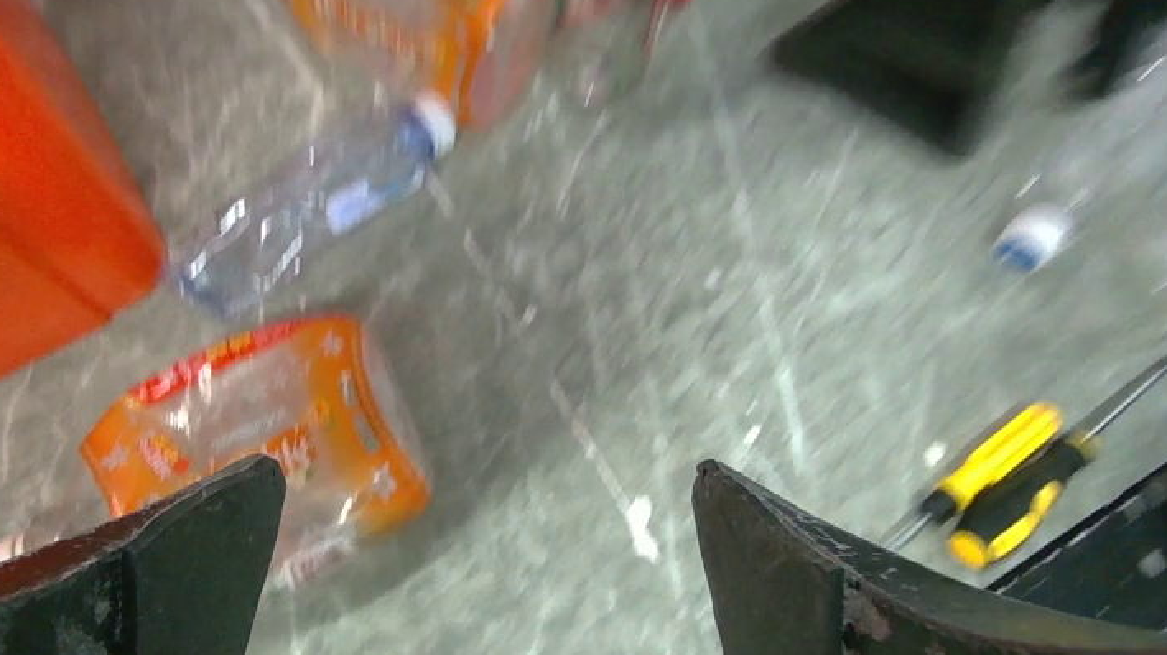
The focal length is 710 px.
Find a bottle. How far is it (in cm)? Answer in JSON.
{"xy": [359, 168], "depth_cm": 38.0}
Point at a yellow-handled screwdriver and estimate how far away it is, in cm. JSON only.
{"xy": [1003, 515], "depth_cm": 36.6}
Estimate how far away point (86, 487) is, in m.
0.367
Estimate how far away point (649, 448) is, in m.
0.392
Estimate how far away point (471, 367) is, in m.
0.398
